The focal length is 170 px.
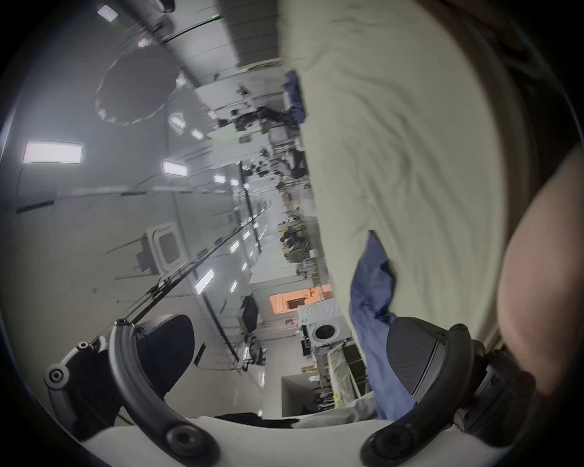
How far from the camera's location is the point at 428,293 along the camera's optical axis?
23.0 centimetres

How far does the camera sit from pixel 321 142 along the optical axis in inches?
23.41

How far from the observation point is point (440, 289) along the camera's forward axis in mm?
198

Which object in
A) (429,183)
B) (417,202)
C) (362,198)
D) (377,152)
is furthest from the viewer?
(362,198)

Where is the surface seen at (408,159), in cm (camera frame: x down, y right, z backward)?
(-11.2, 17.4, -20.4)

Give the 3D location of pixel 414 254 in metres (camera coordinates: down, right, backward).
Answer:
(0.037, 0.221, -0.262)

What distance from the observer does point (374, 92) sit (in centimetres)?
19.8

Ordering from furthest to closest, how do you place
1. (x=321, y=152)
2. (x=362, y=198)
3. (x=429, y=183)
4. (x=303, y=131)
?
(x=303, y=131), (x=321, y=152), (x=362, y=198), (x=429, y=183)

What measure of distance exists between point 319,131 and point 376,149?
356 mm

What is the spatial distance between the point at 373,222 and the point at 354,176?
5.13 inches

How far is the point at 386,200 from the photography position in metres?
0.311

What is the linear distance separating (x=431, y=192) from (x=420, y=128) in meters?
0.088

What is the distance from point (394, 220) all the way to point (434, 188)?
134mm

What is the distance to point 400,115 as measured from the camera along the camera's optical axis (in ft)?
0.578

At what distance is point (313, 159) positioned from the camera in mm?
818

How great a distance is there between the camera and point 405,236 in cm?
27.8

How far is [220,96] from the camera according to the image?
2354mm

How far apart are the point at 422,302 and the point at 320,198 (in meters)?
0.825

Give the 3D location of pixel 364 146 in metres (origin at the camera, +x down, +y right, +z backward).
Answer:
(-0.185, 0.152, -0.314)

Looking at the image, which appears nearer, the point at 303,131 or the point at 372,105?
the point at 372,105

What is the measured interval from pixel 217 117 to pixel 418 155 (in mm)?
4228

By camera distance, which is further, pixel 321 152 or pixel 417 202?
pixel 321 152

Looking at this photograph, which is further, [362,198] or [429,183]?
[362,198]
